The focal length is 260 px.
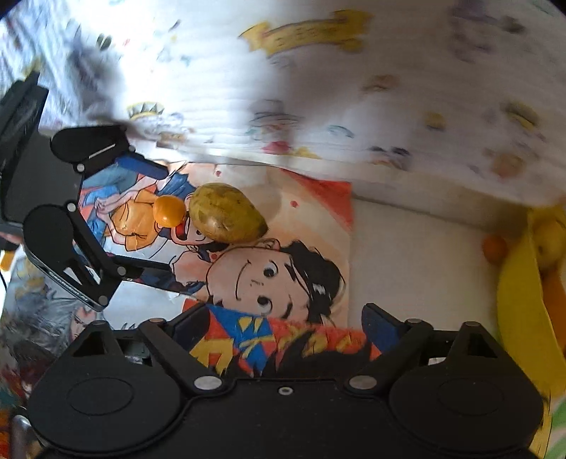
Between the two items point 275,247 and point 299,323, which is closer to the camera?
point 299,323

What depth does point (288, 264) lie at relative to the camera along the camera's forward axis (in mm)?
247

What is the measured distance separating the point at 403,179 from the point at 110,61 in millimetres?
291

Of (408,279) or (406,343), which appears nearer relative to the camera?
(406,343)

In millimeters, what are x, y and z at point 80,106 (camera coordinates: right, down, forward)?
(-195, -130, 167)

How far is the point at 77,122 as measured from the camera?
18.6 cm

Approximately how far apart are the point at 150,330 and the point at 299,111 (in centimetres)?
16.0

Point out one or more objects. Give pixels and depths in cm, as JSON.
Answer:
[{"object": "mango", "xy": [226, 213], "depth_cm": 21.8}, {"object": "orange fruit", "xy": [169, 211], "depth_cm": 23.9}]

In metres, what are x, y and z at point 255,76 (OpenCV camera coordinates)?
(-0.019, -0.105, 0.141)

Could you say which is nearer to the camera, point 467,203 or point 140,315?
point 140,315

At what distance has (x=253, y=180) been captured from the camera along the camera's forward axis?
27.8 centimetres

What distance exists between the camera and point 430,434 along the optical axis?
0.117 feet

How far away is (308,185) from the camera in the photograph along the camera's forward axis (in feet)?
0.909

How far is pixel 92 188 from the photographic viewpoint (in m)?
0.269

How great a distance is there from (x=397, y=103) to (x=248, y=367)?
0.781 feet

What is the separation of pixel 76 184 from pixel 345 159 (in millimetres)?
226

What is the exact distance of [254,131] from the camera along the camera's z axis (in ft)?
0.643

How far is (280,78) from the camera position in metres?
0.142
